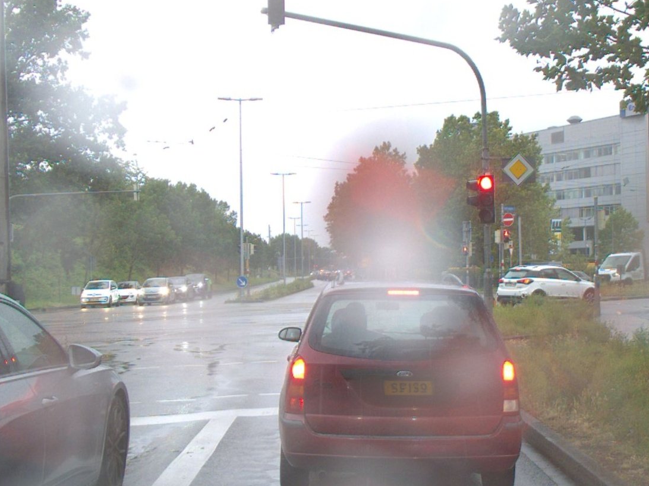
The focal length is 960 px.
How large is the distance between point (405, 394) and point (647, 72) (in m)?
3.00

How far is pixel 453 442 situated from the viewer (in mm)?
5972

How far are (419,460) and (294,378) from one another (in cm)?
93

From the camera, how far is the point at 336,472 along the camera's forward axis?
6.22m

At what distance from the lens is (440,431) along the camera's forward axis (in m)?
5.97

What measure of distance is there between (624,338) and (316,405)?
27.1ft

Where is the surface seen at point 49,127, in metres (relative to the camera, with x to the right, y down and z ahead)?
(-19.33, -7.76, 68.85)

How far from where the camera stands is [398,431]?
600 cm

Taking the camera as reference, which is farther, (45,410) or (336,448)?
(336,448)

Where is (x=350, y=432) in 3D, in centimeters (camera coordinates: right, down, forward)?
(17, 115, 605)

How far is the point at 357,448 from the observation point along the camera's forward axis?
597cm

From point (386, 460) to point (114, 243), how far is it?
70.7 metres

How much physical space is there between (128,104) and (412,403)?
6369cm

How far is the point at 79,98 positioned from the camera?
6468cm

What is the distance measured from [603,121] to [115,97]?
6083 cm

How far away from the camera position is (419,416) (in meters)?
6.01

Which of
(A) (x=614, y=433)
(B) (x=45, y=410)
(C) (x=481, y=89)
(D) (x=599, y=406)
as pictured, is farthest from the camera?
(C) (x=481, y=89)

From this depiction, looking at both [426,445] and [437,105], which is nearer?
[426,445]

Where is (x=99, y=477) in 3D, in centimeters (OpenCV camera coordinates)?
(-140, 140, 599)

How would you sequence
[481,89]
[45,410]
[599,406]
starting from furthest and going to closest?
[481,89], [599,406], [45,410]

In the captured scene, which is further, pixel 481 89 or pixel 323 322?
pixel 481 89

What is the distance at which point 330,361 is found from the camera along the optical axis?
19.9ft

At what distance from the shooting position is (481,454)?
5.96 m
